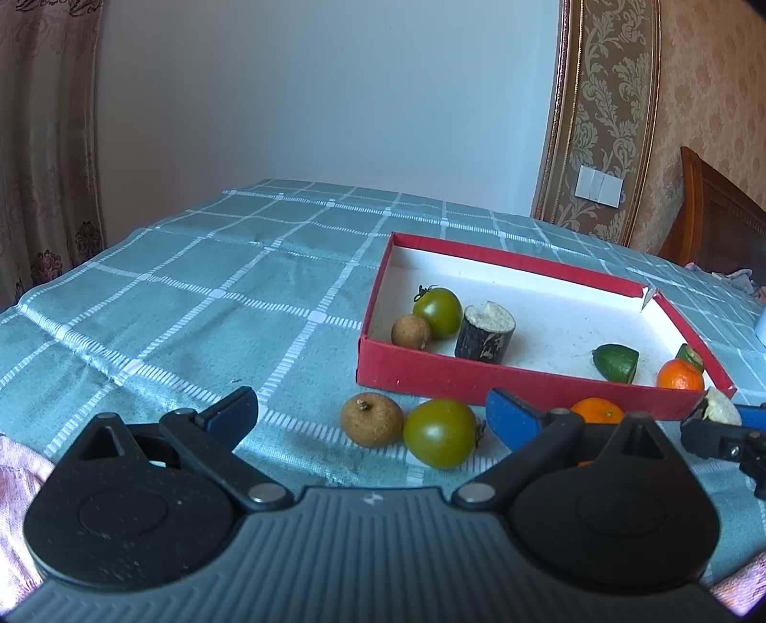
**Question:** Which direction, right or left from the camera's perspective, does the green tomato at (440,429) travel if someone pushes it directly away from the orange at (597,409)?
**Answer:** Left.

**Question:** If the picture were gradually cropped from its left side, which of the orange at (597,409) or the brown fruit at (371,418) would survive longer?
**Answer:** The orange.

